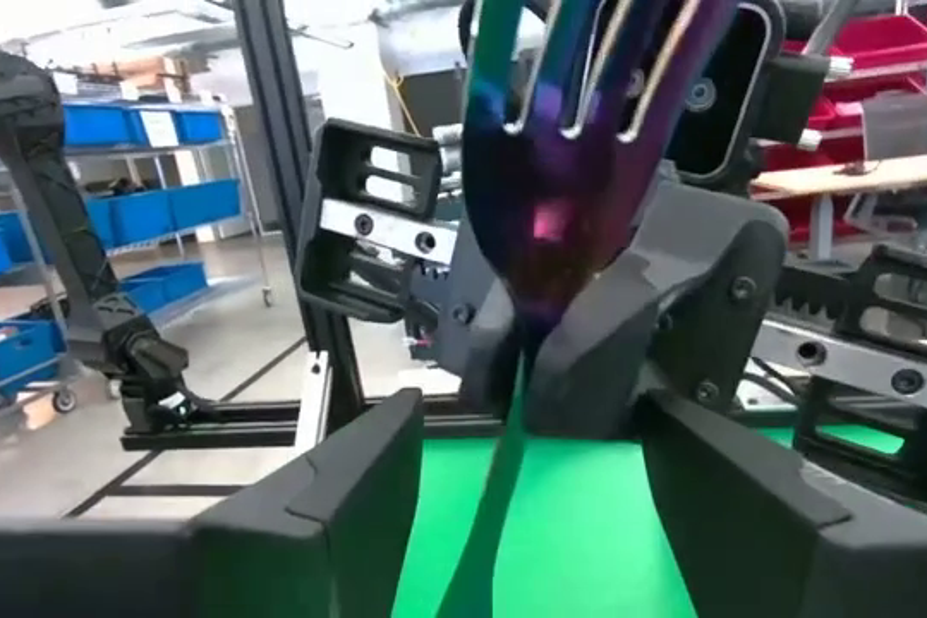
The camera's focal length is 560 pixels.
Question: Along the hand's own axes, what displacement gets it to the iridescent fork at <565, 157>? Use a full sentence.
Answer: I can touch the iridescent fork at <565, 157> with my fingertips by moving 0.2 cm right, 4.8 cm up and 1.1 cm back.

